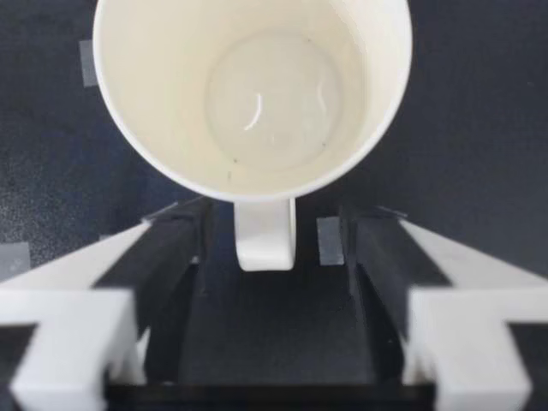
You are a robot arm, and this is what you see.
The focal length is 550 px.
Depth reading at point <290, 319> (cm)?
about 22.2 cm
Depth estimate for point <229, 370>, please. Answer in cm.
about 22.3 cm
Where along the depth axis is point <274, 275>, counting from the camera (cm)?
about 22.2 cm
